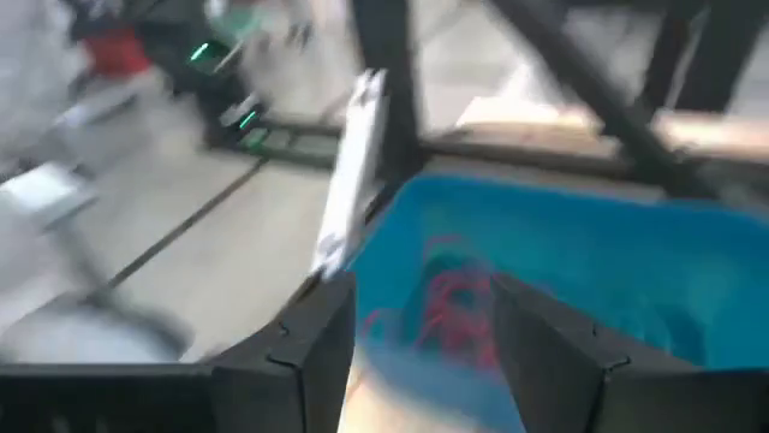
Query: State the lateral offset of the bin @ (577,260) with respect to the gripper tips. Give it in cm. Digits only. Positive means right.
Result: +10.6
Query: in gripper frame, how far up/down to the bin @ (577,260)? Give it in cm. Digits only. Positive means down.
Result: +5.1
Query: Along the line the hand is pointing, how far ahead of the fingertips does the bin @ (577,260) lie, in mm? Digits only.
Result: 117
